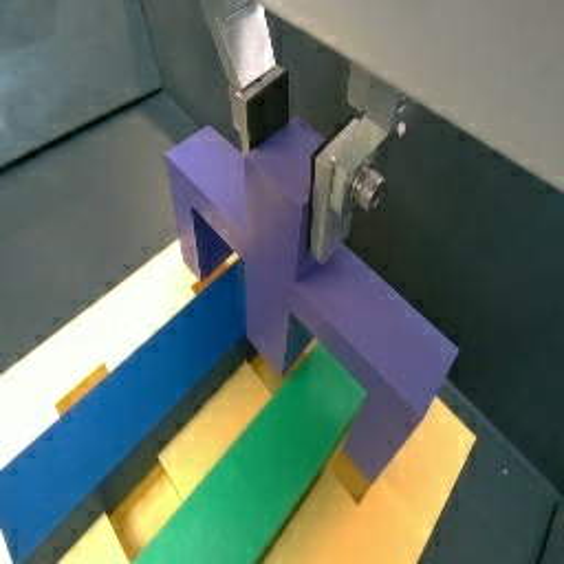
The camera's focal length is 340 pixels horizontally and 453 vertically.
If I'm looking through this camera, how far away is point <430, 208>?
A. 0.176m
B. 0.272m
B.
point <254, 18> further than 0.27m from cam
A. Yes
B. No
B.
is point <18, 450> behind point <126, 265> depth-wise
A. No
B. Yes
A.
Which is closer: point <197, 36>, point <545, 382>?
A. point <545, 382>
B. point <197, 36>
A.
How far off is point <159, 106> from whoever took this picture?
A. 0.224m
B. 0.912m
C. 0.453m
C.
